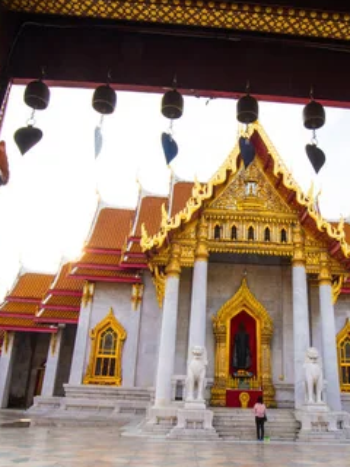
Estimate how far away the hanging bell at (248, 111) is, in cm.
286.8
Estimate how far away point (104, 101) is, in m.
2.76
